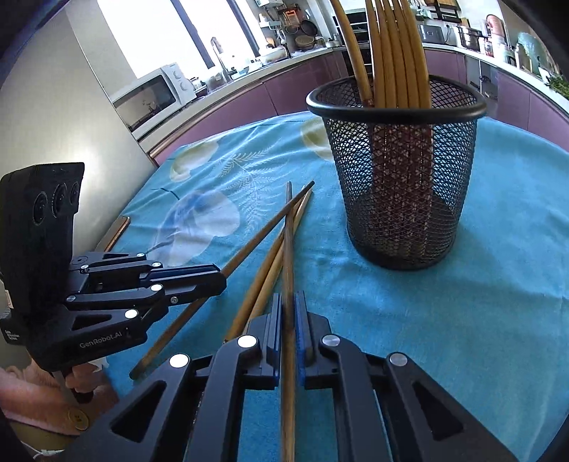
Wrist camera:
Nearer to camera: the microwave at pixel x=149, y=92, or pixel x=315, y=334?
Pixel x=315, y=334.
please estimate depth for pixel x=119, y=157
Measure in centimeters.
40.1 cm.
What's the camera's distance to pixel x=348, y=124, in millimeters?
76 mm.
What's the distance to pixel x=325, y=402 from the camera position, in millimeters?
90 mm.
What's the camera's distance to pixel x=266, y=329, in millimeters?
91 mm.
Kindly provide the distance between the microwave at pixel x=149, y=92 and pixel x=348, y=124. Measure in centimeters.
100.8 cm.
